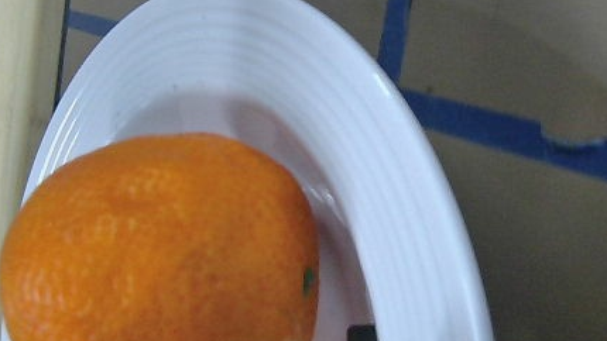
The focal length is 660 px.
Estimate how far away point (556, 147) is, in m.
0.167
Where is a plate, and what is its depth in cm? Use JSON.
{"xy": [235, 58], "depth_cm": 17.0}
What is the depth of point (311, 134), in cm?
15.1
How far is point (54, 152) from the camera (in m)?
0.245
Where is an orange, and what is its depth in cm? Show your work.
Pixel: (160, 262)
Edges: (0, 291), (316, 271)
Span in pixels = √((316 - 0)² + (291 - 271)²) = 317 px
Physical span ≈ 7.9 cm
Distance = focal length · physical span / span in pixels = 660 · 7.9 / 317 = 16.4 cm
